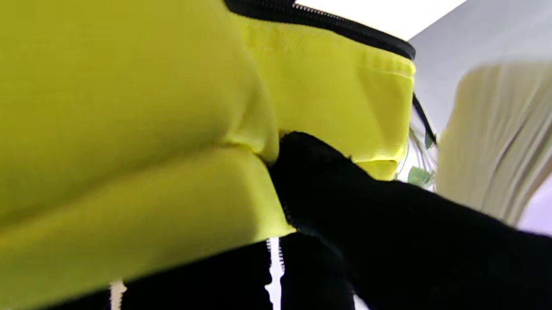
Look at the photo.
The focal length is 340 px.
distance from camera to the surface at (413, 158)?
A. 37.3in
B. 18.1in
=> A.
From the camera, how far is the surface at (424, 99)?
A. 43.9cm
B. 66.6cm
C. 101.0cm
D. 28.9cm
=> C.
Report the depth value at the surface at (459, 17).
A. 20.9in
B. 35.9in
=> B.
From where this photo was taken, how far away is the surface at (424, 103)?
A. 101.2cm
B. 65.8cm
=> A.
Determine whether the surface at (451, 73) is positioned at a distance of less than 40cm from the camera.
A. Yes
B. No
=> B.
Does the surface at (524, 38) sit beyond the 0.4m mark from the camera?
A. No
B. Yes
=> B.
